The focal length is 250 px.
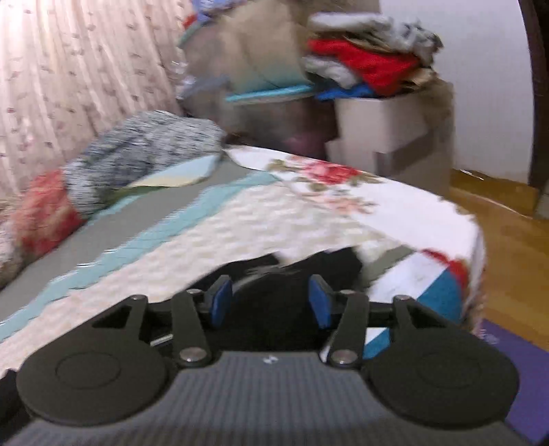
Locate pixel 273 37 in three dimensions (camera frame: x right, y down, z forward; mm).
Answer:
(13, -410, 470)

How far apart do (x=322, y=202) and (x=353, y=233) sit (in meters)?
0.09

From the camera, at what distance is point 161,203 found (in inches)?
21.34

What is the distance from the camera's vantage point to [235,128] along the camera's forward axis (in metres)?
0.83

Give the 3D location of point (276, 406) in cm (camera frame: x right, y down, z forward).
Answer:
(0.2, 3.6, 4.0)

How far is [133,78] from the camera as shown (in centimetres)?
106.3

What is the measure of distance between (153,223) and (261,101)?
39.6cm

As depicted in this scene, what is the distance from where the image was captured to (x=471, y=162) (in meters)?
1.07

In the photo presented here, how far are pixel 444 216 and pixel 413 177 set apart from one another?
22.4 centimetres

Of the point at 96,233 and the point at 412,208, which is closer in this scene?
the point at 412,208

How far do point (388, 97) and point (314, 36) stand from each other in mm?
202

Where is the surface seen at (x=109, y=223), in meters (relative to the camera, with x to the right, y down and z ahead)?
(-0.389, 0.009, 0.545)

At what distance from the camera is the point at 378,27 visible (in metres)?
0.29

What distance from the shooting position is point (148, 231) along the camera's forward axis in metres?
0.45

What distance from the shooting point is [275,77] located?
554 millimetres

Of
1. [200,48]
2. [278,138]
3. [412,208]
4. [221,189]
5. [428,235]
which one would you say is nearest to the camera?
[428,235]

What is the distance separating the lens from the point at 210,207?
17.14 inches

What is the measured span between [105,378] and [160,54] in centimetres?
147.6

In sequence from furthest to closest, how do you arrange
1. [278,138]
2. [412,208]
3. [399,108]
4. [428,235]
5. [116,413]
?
[278,138] > [399,108] > [412,208] > [428,235] > [116,413]

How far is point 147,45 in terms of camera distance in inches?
39.77

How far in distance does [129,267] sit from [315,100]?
0.50 metres

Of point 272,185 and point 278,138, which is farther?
point 278,138
